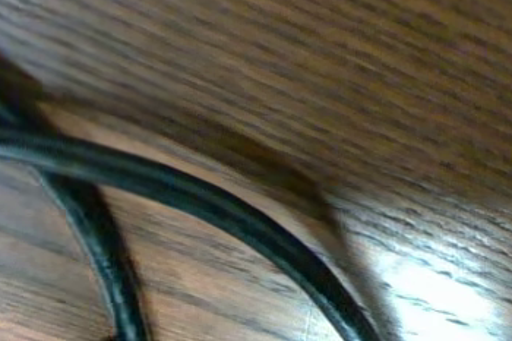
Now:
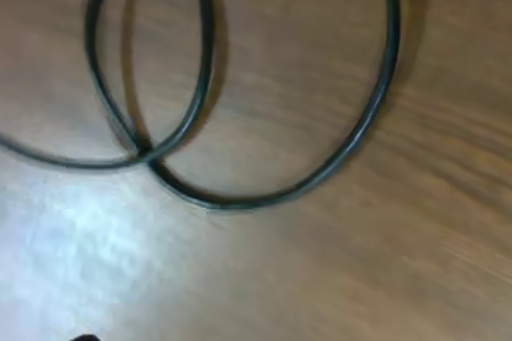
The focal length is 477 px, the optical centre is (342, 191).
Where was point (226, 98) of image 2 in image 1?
out of view
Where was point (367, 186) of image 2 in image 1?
out of view
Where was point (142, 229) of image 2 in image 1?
out of view
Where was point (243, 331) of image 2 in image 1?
out of view
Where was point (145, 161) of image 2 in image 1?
out of view
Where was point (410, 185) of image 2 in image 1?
out of view
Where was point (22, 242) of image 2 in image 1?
out of view
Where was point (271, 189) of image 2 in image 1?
out of view
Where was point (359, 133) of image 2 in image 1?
out of view
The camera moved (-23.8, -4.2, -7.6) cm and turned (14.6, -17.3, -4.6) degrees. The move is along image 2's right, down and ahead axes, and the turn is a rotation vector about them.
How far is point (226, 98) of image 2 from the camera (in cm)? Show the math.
In image 1: out of view, so can't triangulate
Estimated depth ≈ 23.7 cm
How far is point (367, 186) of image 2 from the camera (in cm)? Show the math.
In image 1: out of view, so can't triangulate
Estimated depth ≈ 22.2 cm
